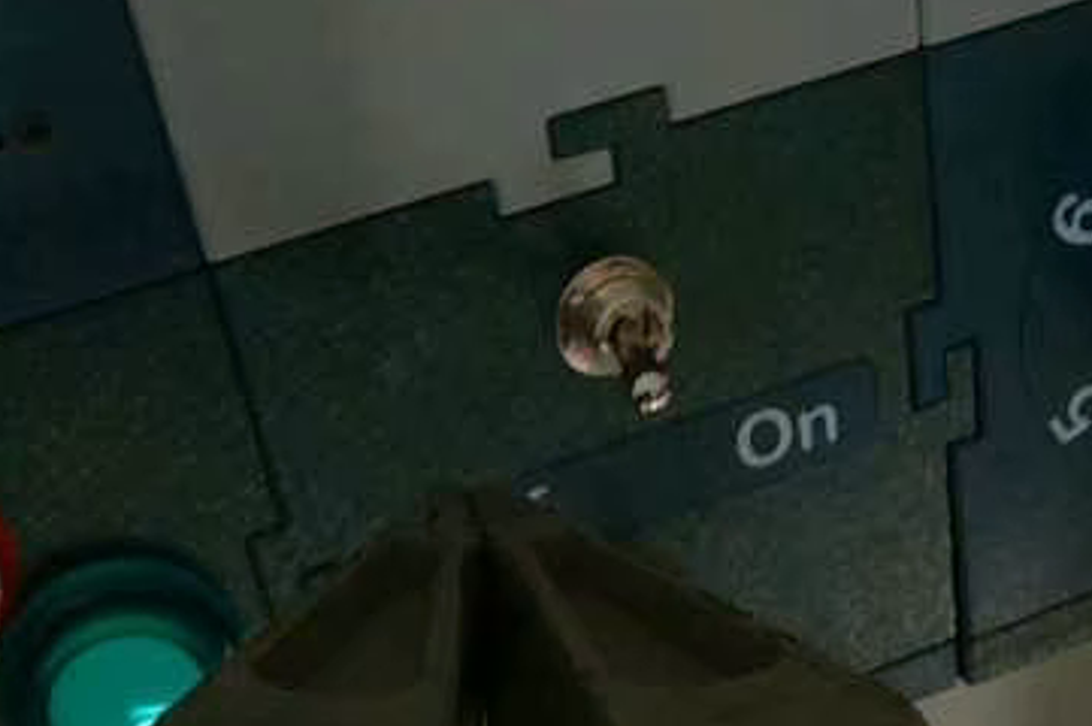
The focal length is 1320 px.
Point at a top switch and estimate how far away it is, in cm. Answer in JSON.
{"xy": [612, 322], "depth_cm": 17.3}
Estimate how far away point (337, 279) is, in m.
0.166
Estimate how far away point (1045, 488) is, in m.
0.208
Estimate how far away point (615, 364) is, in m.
0.176
